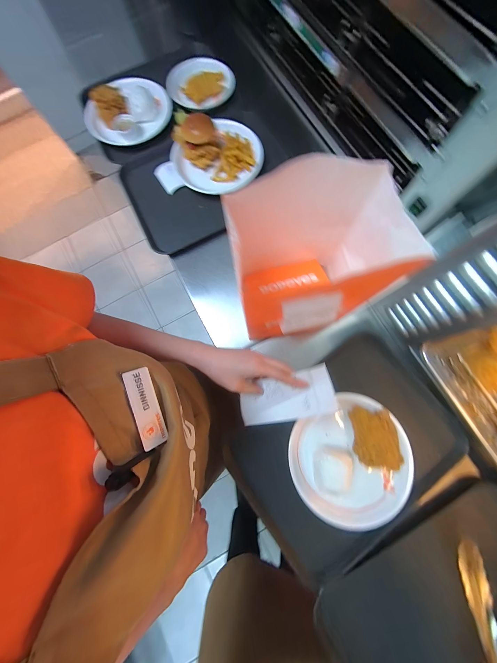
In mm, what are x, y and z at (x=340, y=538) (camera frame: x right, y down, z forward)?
(173, 387, 435)

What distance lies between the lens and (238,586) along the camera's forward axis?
2.096 ft

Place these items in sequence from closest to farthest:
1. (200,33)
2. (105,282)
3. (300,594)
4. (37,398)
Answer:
1. (37,398)
2. (300,594)
3. (200,33)
4. (105,282)

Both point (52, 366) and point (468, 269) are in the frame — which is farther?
point (468, 269)

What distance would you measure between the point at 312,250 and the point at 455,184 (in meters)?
0.265

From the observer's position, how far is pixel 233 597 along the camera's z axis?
616 mm

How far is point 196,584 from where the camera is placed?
1148 mm

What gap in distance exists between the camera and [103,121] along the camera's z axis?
0.608 metres

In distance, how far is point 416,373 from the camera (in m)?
0.468

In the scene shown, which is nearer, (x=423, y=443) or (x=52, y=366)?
(x=52, y=366)

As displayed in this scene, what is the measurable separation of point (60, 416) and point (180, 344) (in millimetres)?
180

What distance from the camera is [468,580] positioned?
299mm

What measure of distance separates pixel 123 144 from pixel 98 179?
50.95 inches

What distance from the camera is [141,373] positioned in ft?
0.749

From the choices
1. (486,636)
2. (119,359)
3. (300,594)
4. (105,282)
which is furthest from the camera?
(105,282)

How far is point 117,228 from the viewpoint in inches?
58.11

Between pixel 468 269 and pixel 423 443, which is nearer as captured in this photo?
pixel 468 269

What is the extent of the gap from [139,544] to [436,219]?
0.656 meters

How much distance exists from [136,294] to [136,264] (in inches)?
8.15

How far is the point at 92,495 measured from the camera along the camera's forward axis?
182 millimetres

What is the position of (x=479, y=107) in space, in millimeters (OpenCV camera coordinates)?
(335, -324, 336)

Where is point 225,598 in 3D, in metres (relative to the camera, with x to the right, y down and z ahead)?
(-0.062, 0.712, 0.620)

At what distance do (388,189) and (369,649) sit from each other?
811mm
